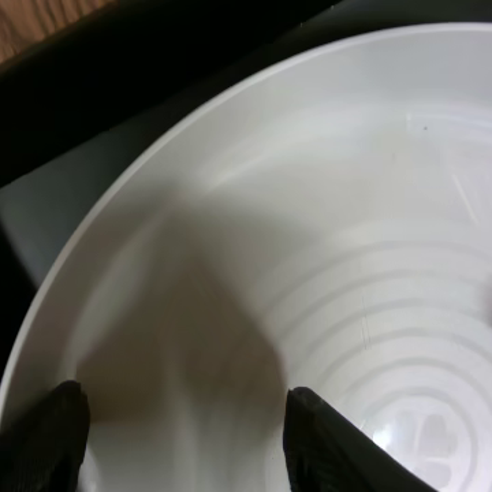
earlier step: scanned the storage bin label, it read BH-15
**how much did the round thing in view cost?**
can't tell from the photo

**Still short of the round pale plate at [336, 234] after the jaws advance 1 centimetre straight ahead? Answer in JSON.**
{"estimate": true}

**distance left right from fingers to the round pale plate at [336, 234]? Give it in cm. Answer in JSON. Use signs: + is right.**
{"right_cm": 3.6}

**In the end effector frame, what up/down move lines me up with the round pale plate at [336, 234]? Give it in cm. Answer in JSON. Count up as positive.**
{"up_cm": 2.9}

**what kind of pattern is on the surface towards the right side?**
it has concentric rings, like ripples spreading out from a centre.

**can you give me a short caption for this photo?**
a close-up from a gripper camera of a shiny white round dish, with dark gripper fingers at the bottom edge.

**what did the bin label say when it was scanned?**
BH-15

